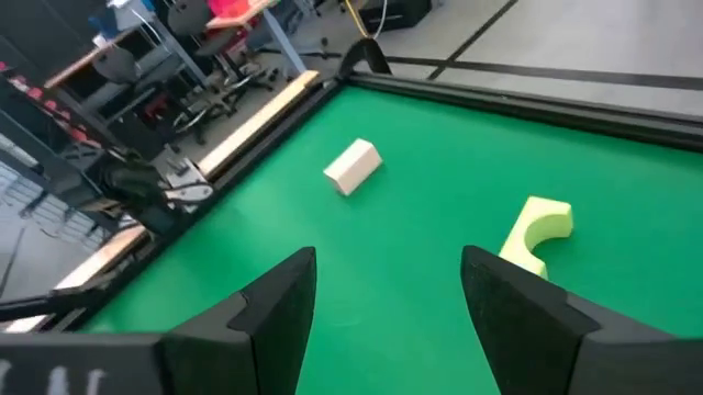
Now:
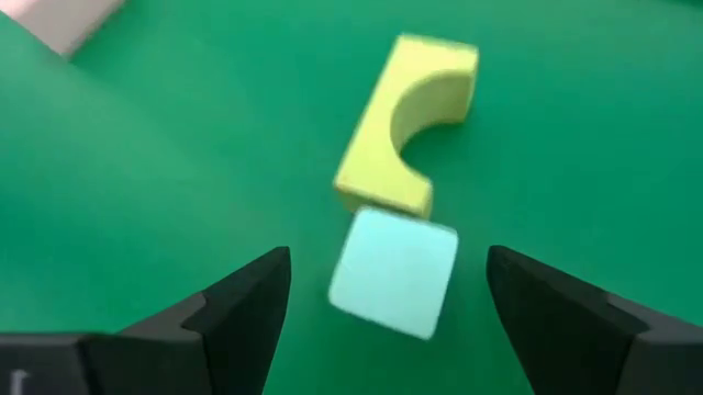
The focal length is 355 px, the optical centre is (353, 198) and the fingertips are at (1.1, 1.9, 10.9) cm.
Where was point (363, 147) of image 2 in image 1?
[510, 245]
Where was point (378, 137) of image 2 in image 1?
[517, 242]
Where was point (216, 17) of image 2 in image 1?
[426, 178]
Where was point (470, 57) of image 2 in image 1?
[566, 207]
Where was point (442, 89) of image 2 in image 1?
[552, 221]
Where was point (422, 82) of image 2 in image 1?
[540, 217]
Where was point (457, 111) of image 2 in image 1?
[563, 231]
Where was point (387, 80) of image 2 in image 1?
[522, 216]
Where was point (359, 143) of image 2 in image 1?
[508, 243]
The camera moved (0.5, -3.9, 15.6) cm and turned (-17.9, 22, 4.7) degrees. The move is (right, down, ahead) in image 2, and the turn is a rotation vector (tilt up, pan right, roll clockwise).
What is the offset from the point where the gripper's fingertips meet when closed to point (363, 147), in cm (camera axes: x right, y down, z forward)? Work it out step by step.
Same point in image 1: (510, 245)
Lens distortion: small, but the shift is too small to rely on once the turn is undone
Depth by eye ≈ 11.4 cm
Right of the camera = (x - centre x) · depth / focal length = (363 - 353) · 11.4 / 355 = 0.3 cm
Down from the camera = (y - centre y) · depth / focal length = (147 - 198) · 11.4 / 355 = -1.6 cm
From the fingertips = (right, down, depth) - fingertips = (0.3, -1.6, 11.4) - (1.1, 1.9, 10.9) = (-0.8, -3.5, 0.5) cm
Is that point where the fingertips would close? no
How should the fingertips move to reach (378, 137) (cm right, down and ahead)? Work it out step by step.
Same point in image 1: (517, 242)
Lens distortion: small, but the shift is too small to rely on once the turn is undone
Depth by eye ≈ 11.4 cm
Right of the camera = (x - centre x) · depth / focal length = (378 - 353) · 11.4 / 355 = 0.8 cm
Down from the camera = (y - centre y) · depth / focal length = (137 - 198) · 11.4 / 355 = -2.0 cm
From the fingertips = (right, down, depth) - fingertips = (0.8, -2.0, 11.4) - (1.1, 1.9, 10.9) = (-0.3, -3.9, 0.5) cm
Is that point where the fingertips would close? no
